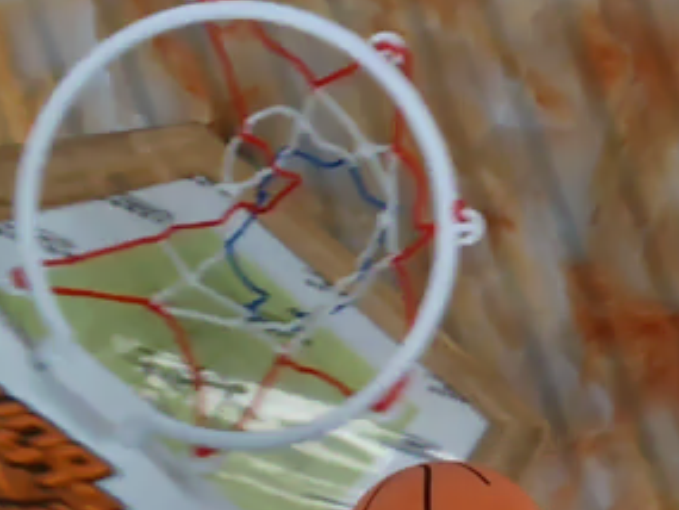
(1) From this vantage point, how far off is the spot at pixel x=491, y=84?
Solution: approx. 600 mm
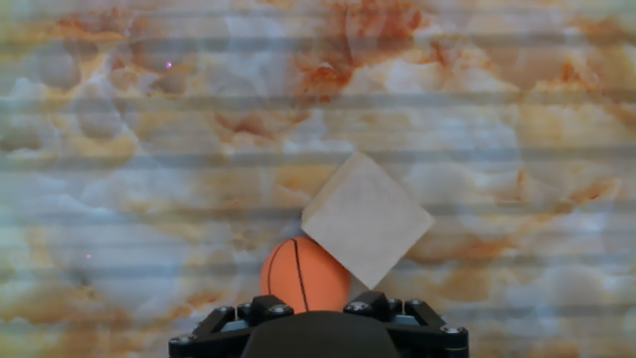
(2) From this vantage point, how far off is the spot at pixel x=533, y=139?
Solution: approx. 327 mm
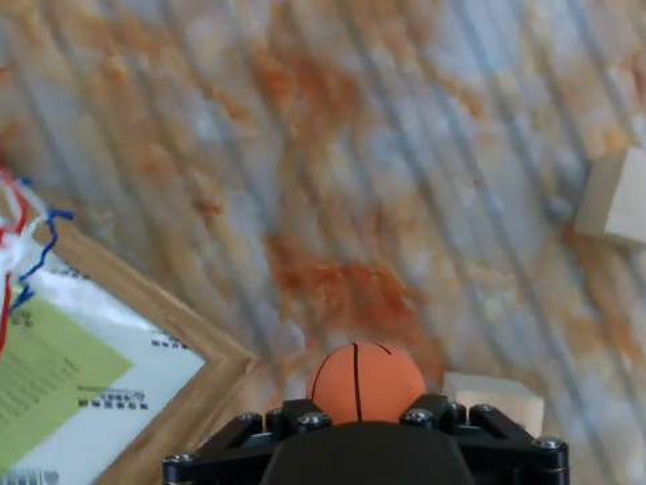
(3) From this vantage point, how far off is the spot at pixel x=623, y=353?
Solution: approx. 412 mm
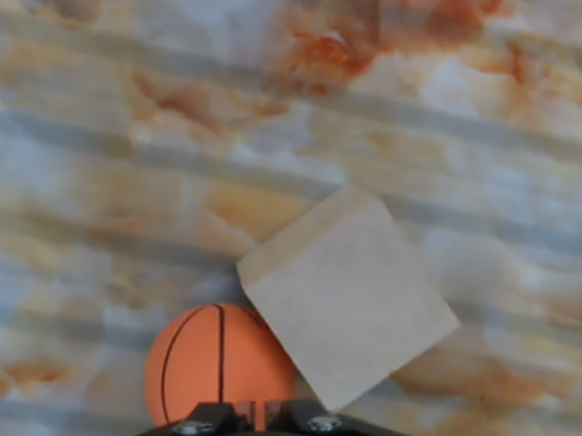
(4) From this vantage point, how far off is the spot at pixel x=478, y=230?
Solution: approx. 348 mm
